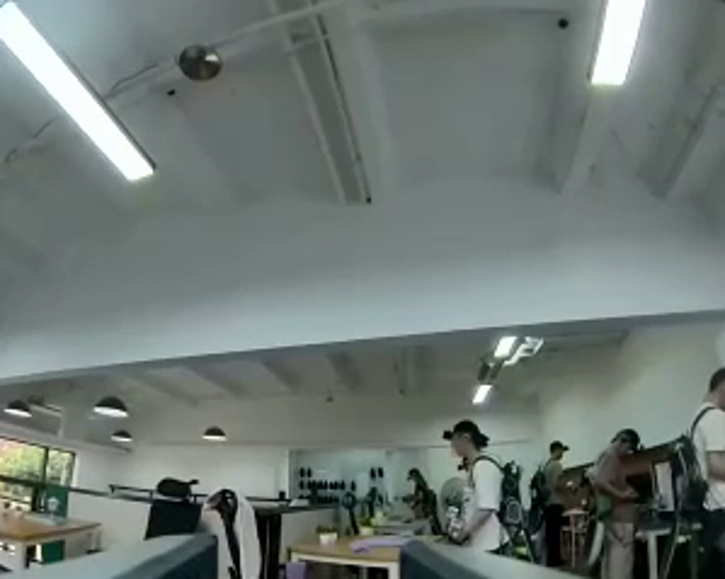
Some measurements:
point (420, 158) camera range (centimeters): 292.6
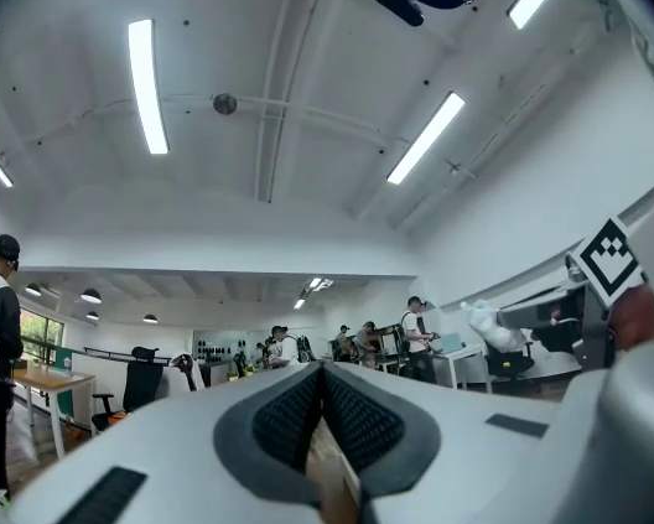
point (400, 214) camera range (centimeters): 351.1
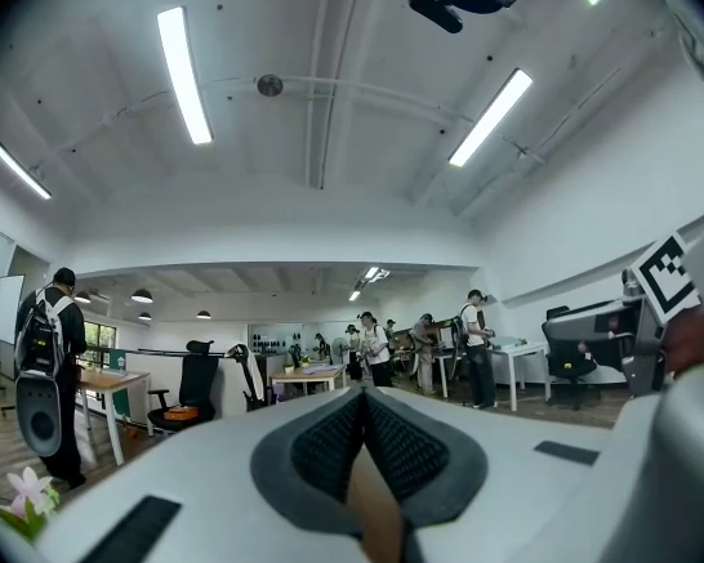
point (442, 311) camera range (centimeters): 439.9
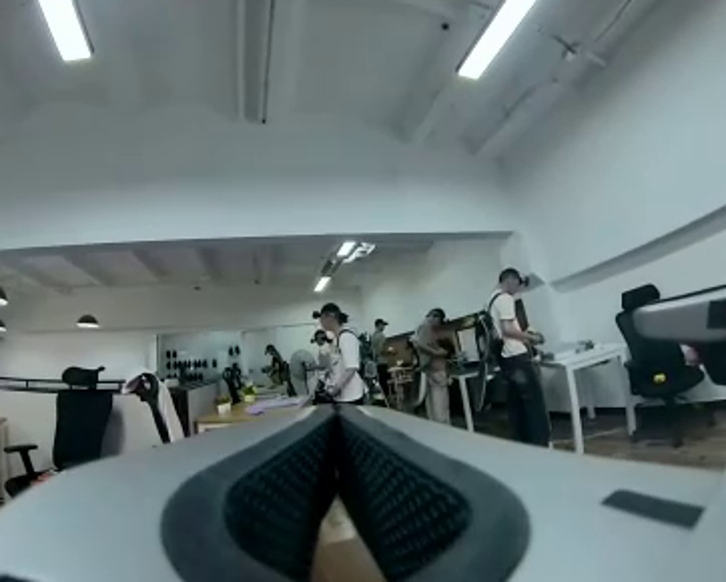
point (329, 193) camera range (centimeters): 265.2
